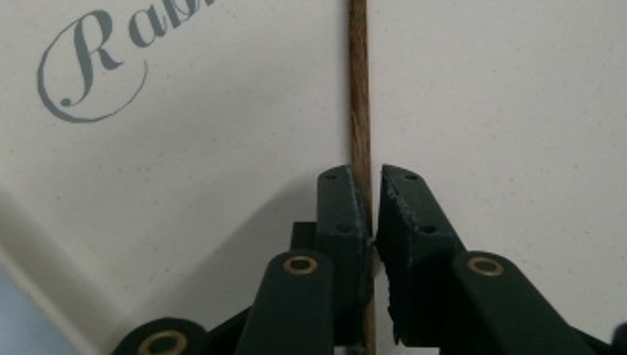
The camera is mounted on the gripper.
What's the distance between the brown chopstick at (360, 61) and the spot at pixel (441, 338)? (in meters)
0.090
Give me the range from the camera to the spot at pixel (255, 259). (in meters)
0.112
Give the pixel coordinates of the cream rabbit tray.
(544, 90)
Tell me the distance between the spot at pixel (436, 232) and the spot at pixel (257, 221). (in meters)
0.056
